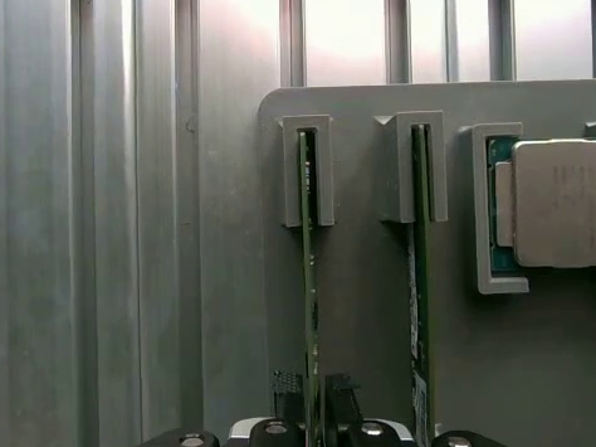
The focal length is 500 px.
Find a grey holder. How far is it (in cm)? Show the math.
Position in the image: (397, 139)
Opposite edges: (410, 112), (414, 220)
Size in the image = sqrt((414 - 410)^2 + (220 - 112)^2) = 108 px
Actual size: about 3.5 cm
Depth = focal length * actual size / size in the image = 500 * 3.5 / 108 = 16.2 cm
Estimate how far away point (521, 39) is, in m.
0.188
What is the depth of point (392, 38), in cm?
19.2
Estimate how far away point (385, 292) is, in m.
0.179
